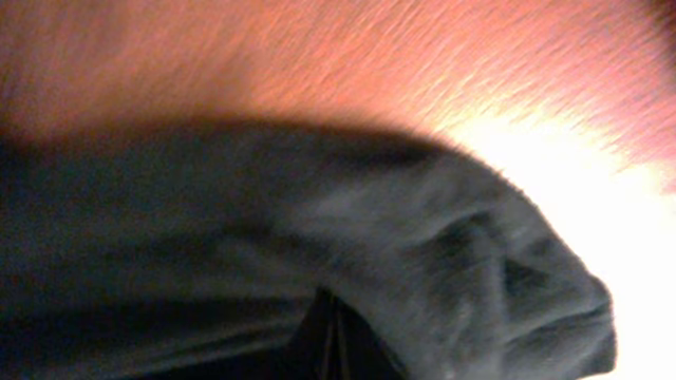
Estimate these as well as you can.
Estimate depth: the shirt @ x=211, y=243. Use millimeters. 92 mm.
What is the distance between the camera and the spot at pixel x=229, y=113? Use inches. 3.2 in.
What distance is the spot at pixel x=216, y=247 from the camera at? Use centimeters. 9.2 cm.
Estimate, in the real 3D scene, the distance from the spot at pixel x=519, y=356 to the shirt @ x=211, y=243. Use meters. 0.100 m.
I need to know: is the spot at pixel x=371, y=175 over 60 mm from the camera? Yes.
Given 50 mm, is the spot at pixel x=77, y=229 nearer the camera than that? No.
